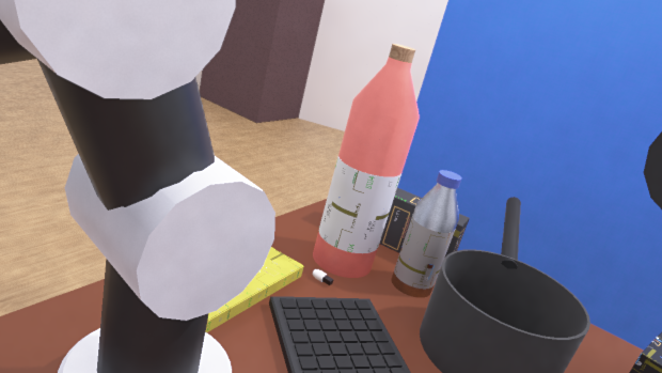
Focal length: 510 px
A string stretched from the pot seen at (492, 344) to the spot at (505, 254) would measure 177 millimeters.
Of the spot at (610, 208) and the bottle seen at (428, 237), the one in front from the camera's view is the bottle seen at (428, 237).
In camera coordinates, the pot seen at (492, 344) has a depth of 520 millimeters.
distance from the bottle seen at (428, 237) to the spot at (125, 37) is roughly 499 millimeters
